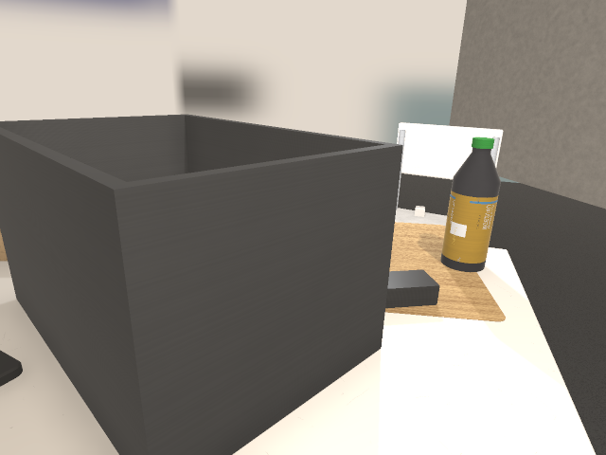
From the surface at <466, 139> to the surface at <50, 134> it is 1572 millimetres.
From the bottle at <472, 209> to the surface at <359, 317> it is 306 millimetres.
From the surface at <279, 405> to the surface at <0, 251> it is 535 millimetres.
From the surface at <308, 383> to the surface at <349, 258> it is 117 millimetres.
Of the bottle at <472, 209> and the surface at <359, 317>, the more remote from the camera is the bottle at <472, 209>.
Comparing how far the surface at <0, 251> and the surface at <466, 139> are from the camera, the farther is the surface at <466, 139>.
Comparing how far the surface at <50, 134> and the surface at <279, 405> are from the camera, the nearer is the surface at <279, 405>.
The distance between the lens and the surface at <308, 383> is 366 millimetres.
